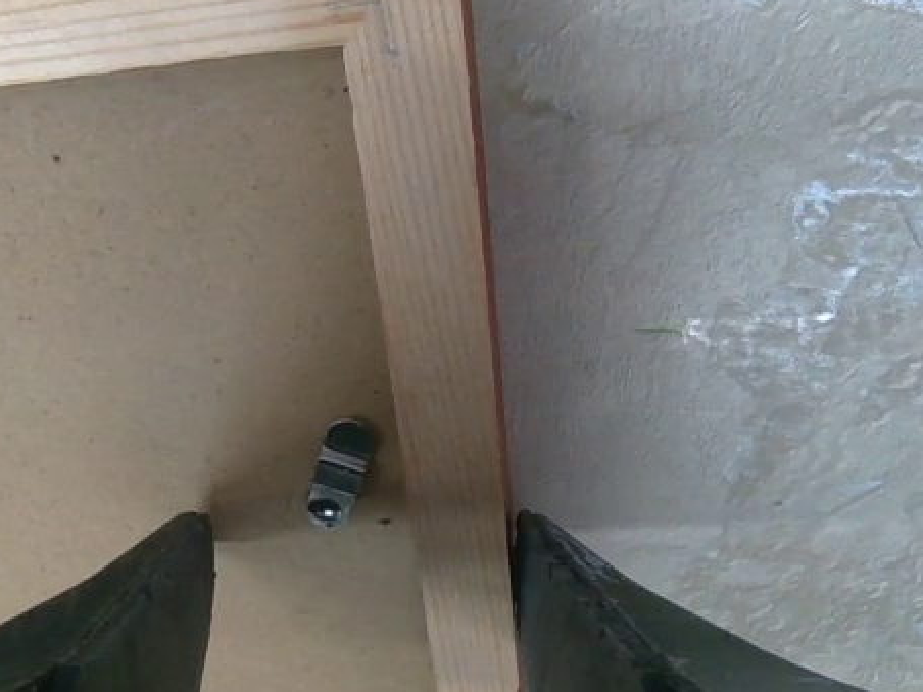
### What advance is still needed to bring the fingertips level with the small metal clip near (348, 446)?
8 mm

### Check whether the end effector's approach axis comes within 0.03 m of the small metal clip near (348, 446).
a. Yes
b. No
a

